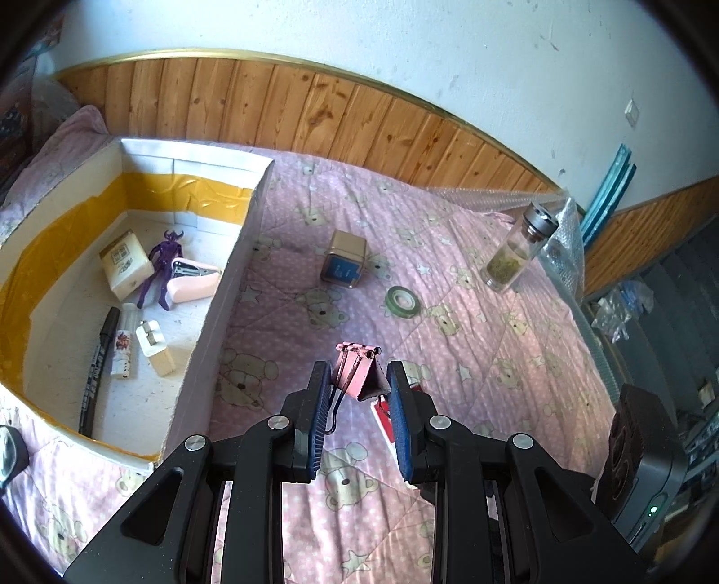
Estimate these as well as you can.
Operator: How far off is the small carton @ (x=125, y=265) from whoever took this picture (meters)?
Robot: Around 0.214 m
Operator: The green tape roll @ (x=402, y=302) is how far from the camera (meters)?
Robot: Around 0.373 m
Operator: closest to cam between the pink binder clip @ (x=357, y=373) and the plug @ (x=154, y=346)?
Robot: The pink binder clip
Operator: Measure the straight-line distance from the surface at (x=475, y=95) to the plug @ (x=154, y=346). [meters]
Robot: Around 0.771 m
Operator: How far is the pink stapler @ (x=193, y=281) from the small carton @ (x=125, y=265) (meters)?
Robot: Around 0.083 m
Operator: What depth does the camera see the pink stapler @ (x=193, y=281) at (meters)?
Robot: Around 0.247 m
